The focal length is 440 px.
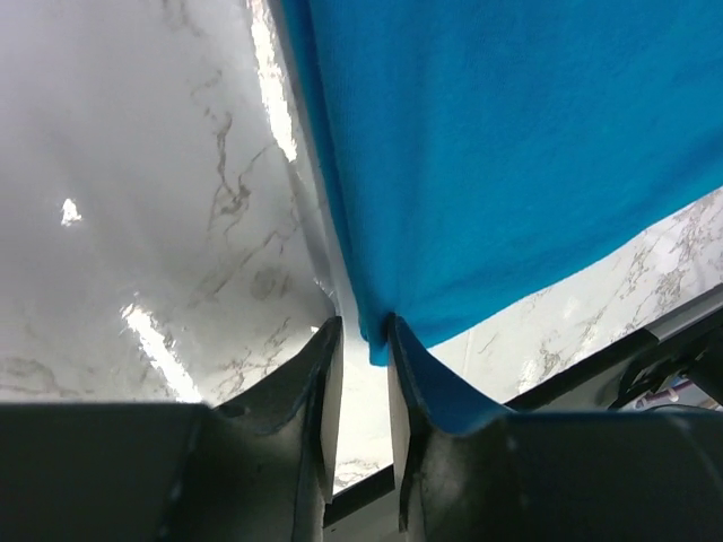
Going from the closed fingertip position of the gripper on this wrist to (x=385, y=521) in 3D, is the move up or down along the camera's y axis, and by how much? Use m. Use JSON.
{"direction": "down", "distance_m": 0.154}

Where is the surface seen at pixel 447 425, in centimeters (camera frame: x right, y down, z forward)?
(1.2, 2.3, 6.6)

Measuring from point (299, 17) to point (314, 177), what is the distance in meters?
0.037

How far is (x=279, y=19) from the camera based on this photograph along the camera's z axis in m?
0.087

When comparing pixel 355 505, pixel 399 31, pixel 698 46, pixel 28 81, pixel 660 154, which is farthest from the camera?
pixel 355 505

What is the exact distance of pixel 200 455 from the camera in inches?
1.65

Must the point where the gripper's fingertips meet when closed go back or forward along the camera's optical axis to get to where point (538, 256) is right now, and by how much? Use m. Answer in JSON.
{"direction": "forward", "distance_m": 0.030}

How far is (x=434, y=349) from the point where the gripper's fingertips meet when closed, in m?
0.057

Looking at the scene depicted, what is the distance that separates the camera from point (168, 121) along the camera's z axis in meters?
0.089

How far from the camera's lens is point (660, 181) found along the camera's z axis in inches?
7.32

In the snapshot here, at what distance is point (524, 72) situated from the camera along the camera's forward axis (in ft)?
0.395

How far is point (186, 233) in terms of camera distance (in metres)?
0.106

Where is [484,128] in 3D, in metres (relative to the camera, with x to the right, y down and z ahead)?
(0.033, -0.041, 0.125)

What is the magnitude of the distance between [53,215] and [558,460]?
0.329ft

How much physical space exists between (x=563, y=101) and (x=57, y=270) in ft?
0.469

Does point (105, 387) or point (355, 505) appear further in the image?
point (355, 505)

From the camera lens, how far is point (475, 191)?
13.9cm

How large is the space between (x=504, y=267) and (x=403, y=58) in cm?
9.7

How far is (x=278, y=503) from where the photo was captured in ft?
0.211

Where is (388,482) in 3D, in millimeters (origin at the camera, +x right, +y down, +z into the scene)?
(13, 130, 273)

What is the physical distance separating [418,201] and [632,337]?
0.938 feet

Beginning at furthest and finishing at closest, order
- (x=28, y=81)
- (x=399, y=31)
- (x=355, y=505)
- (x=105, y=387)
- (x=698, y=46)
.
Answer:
(x=355, y=505), (x=698, y=46), (x=105, y=387), (x=399, y=31), (x=28, y=81)

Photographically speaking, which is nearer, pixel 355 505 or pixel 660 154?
pixel 660 154

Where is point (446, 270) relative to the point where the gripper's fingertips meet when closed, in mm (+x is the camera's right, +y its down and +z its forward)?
(29, -19, 7)

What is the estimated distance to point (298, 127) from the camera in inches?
4.04

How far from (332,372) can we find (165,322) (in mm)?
48

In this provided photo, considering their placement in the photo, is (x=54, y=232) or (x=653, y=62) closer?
(x=54, y=232)
